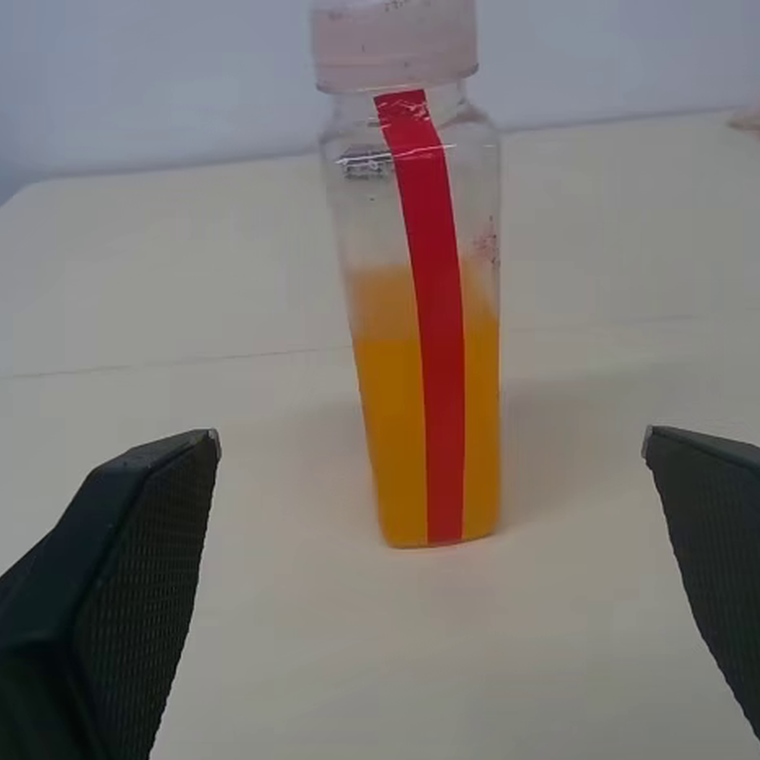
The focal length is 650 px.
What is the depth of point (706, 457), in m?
0.09
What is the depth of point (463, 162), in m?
0.15
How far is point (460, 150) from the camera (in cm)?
14.6
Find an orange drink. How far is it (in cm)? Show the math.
Location: (382, 410)
Endpoints: (343, 277), (500, 267)
Size in the image = sqrt((500 - 343)^2 + (277 - 267)^2) = 157 px
Physical size: about 4.0 cm
Distance from the camera = focal length * physical size / size in the image = 650 * 4.0 / 157 = 16.6 cm
